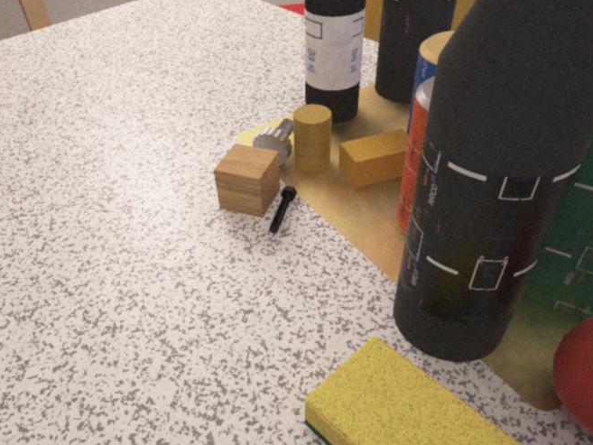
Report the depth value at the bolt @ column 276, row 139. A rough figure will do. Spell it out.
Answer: Four hundred seventy-seven millimetres
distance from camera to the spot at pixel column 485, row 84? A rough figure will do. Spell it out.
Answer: Two hundred fifteen millimetres
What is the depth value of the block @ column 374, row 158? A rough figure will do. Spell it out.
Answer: Four hundred fifty-seven millimetres
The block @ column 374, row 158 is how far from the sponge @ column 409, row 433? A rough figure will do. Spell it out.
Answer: Two hundred fifty-five millimetres
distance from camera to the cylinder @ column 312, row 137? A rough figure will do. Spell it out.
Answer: Four hundred sixty-six millimetres
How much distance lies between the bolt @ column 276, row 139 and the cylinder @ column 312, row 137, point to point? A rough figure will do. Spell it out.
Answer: Thirty-six millimetres
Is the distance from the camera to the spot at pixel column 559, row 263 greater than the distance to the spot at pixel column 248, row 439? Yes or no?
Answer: Yes
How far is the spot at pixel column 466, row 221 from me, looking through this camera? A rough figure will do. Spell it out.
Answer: Two hundred fifty-seven millimetres
